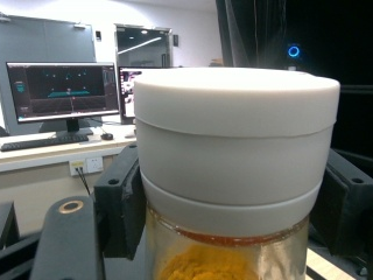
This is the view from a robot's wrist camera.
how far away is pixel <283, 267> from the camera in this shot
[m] From the lens, pixel <283, 267> is about 0.071 meters away.
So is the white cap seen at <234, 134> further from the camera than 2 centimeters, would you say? Yes
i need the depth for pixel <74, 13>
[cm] The range from the camera to pixel <74, 13> is 310.0 centimeters.
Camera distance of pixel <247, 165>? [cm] From the viewpoint of this photo, pixel <247, 165> is 5.8 centimeters away.
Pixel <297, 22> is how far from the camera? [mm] The z-distance from the camera to pixel <297, 22> is 1407 millimeters.
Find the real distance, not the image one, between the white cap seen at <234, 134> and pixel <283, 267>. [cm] The white cap seen at <234, 134> and pixel <283, 267> sit about 4.4 centimeters from each other.
